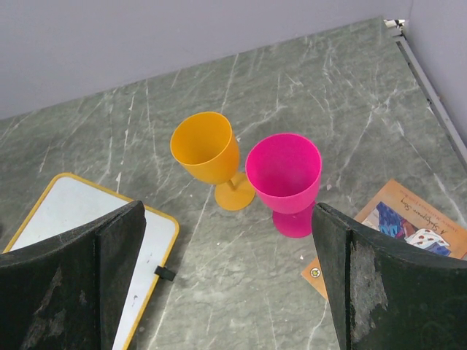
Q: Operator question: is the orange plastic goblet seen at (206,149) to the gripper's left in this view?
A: yep
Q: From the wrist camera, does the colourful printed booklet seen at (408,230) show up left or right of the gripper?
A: right
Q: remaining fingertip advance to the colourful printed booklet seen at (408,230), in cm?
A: 11 cm
